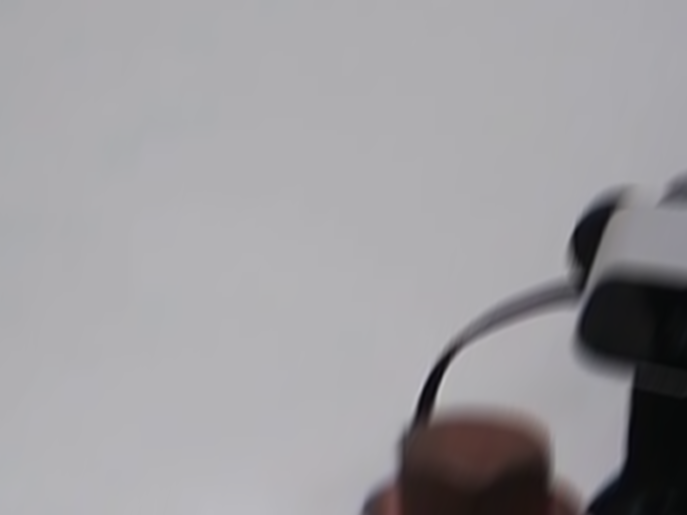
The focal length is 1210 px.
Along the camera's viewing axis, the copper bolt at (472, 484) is 9.6 centimeters out.
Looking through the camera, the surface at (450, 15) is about 63.4 centimeters away.
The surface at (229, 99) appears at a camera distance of 68.3 centimeters.
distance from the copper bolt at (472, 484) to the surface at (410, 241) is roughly 57.6 centimeters
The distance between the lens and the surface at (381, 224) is 67.3 centimeters.
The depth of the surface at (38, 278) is 74.5 centimeters.
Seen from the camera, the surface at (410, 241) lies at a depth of 67.0 centimeters.
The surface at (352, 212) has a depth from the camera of 67.6 centimeters.
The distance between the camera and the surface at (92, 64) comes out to 70.4 centimeters.
